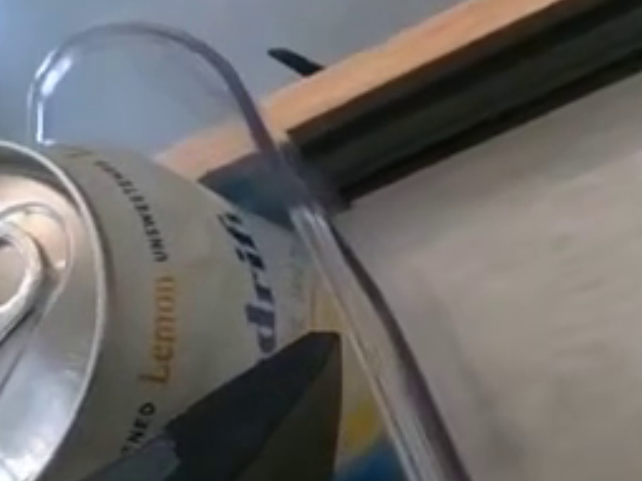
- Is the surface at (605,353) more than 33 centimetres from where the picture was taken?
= no
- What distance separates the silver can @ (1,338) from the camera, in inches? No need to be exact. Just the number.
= 5
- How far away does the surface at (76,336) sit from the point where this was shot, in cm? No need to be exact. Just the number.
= 13
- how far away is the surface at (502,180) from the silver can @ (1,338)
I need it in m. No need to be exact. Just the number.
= 0.11
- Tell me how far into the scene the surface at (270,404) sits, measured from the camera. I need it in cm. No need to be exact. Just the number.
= 8
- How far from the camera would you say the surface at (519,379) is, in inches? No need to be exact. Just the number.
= 7
